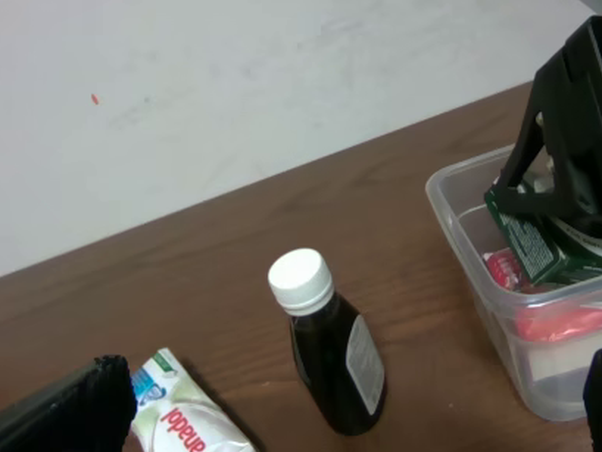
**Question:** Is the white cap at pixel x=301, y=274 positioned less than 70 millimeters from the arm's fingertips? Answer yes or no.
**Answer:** no

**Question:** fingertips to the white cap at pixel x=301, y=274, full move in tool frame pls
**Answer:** left 23 millimeters, down 62 millimeters and forward 128 millimeters

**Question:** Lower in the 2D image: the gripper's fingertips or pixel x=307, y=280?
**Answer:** the gripper's fingertips

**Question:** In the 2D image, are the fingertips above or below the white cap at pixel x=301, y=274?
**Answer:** below

